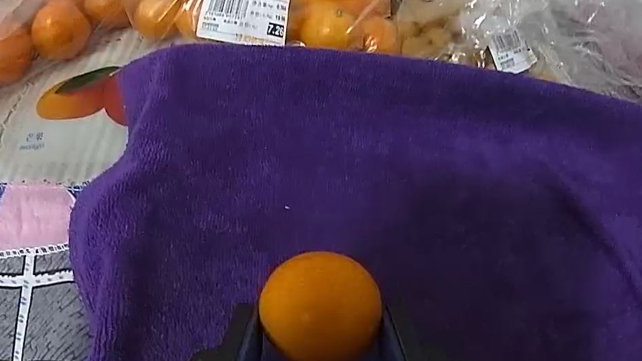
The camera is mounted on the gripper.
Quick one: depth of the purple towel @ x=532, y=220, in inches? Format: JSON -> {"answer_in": 7.4}
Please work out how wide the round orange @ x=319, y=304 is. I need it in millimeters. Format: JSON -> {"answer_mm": 32}
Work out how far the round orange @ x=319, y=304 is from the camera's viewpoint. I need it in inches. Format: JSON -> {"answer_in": 4.0}
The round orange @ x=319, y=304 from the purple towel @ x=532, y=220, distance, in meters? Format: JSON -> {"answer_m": 0.137}
